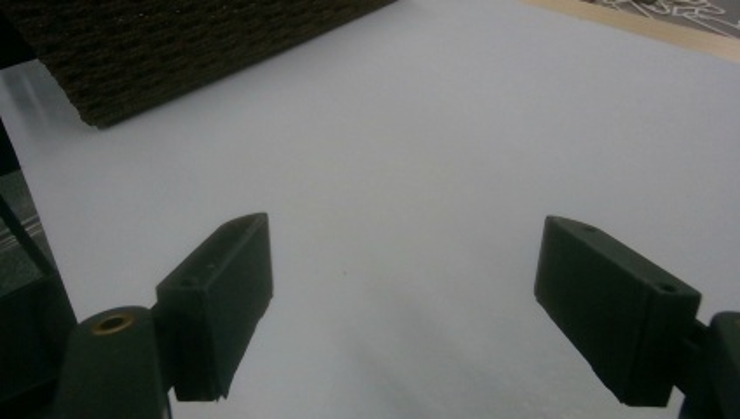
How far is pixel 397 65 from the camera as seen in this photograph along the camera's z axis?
0.359m

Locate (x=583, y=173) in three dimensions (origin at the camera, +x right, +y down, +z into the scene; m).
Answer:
(0.143, -0.024, 0.252)

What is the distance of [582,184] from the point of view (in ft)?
0.806

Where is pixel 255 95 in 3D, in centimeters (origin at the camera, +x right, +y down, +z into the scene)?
(-10.2, -10.3, 34.1)

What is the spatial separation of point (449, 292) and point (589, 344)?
121 mm

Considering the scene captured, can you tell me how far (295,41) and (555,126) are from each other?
268 millimetres

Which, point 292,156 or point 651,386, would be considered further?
point 292,156

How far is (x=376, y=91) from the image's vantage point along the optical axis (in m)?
0.331

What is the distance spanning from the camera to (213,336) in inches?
2.69

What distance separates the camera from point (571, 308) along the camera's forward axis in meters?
0.087

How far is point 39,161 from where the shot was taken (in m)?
0.298

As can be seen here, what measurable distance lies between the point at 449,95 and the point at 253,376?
257 millimetres

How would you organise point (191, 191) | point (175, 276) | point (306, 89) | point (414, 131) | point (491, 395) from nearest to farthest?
1. point (175, 276)
2. point (491, 395)
3. point (191, 191)
4. point (414, 131)
5. point (306, 89)

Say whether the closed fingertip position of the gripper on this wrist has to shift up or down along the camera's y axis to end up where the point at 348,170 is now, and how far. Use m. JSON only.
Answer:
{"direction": "up", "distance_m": 0.034}

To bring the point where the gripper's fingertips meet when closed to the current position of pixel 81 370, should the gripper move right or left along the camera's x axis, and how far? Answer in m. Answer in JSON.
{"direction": "left", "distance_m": 0.050}

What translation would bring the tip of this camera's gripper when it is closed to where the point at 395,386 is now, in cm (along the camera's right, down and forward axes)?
(0.3, 7.5, 6.1)

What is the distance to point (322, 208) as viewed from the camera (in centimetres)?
24.7

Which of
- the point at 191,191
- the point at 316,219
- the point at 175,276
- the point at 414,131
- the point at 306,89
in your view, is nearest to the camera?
the point at 175,276

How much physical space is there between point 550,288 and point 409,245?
0.131 m

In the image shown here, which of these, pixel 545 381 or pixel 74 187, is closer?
pixel 545 381

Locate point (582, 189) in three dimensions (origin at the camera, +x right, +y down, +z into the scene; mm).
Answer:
(137, -13, 243)

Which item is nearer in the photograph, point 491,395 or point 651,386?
point 651,386

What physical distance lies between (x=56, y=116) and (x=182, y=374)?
1.256 feet

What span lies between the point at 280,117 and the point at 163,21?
0.121 m

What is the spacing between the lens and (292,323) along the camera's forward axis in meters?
0.197

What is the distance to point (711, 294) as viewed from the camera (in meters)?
0.191

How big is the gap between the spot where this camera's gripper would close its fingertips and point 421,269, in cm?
10.5
